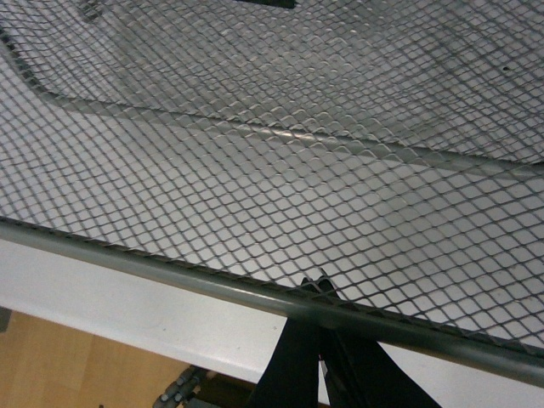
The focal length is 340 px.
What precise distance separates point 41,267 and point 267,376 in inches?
7.68

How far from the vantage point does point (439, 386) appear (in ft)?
0.482

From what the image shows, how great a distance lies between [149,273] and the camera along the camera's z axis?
76 millimetres

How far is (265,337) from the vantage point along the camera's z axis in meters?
0.170

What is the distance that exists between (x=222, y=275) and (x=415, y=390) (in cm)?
4.4

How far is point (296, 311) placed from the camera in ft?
0.250

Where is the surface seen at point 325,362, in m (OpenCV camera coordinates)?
(0.012, 0.036, 0.079)

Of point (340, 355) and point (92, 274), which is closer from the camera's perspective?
point (340, 355)

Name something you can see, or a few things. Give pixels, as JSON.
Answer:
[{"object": "mesh", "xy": [254, 171]}]

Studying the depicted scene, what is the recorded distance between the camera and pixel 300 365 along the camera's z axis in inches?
2.61

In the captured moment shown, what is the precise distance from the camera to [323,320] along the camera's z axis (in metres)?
0.075

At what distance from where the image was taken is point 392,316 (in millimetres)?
74

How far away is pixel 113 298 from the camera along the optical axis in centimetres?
19.0

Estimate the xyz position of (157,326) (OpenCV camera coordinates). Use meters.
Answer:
(-0.062, 0.064, 0.183)

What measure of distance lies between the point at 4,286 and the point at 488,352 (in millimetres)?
252

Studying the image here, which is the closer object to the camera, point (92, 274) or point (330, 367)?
point (330, 367)

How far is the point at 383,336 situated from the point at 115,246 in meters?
0.064

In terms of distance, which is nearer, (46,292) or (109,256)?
(109,256)
